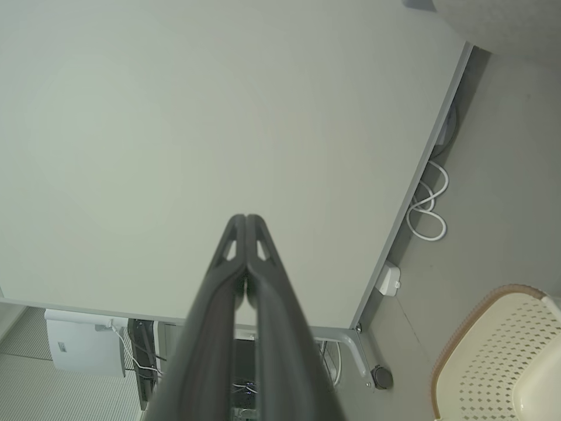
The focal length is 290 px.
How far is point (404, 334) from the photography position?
84.1 cm

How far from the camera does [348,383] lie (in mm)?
1136

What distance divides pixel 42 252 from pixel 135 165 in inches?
16.41

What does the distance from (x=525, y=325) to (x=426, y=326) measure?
35.4 cm

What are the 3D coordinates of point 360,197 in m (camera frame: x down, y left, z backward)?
(-0.033, -0.205, -0.765)

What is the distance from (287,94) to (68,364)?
130.4 cm

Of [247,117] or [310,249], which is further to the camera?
[310,249]

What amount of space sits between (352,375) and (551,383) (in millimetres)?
766

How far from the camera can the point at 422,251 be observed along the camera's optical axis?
810mm

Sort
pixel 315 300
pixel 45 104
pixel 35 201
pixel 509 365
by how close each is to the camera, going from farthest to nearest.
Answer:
pixel 315 300
pixel 35 201
pixel 45 104
pixel 509 365

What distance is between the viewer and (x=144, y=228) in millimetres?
738

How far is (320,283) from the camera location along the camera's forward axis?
35.28 inches

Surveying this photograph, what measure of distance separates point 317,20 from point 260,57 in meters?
0.128

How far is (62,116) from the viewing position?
1.889 ft

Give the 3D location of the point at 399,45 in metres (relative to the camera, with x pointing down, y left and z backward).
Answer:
(-0.338, -0.242, -0.601)

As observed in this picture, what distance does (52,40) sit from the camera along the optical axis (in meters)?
0.507

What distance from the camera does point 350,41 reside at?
58.6 centimetres

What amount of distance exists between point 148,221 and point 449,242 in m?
0.755

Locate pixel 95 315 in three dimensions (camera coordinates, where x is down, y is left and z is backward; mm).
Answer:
(375, 656, -941)

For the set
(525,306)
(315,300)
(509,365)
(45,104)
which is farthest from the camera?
(315,300)

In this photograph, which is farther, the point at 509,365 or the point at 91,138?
the point at 91,138

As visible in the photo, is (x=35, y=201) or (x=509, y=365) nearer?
(x=509, y=365)

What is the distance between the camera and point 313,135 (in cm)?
67.1
